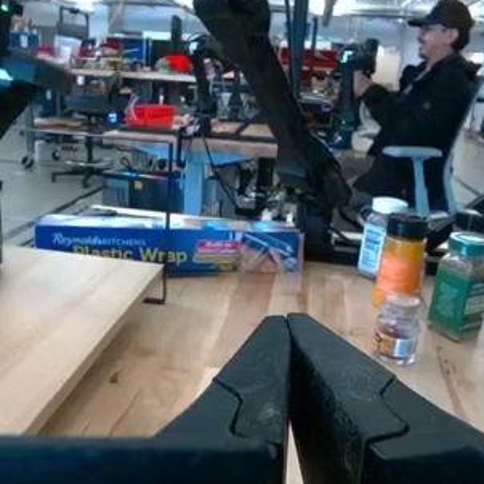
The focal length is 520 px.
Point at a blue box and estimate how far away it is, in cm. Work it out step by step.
Pixel: (215, 244)
Edge pixels: (35, 233), (302, 252)
Span in the image = sqrt((302 - 35)^2 + (252 - 233)^2) = 268 px
True span ≈ 34.5 cm
Depth = focal length * true span / span in the image = 520 * 34.5 / 268 = 66.9 cm
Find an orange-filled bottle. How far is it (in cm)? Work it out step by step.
Pixel: (399, 273)
Edge pixels: (382, 258), (424, 265)
Span in the image = sqrt((424 - 382)^2 + (265 - 258)^2) = 43 px
True span ≈ 4.8 cm
Depth = focal length * true span / span in the image = 520 * 4.8 / 43 = 58.0 cm
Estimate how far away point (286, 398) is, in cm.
7.0
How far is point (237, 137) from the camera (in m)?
2.276
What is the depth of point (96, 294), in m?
0.487
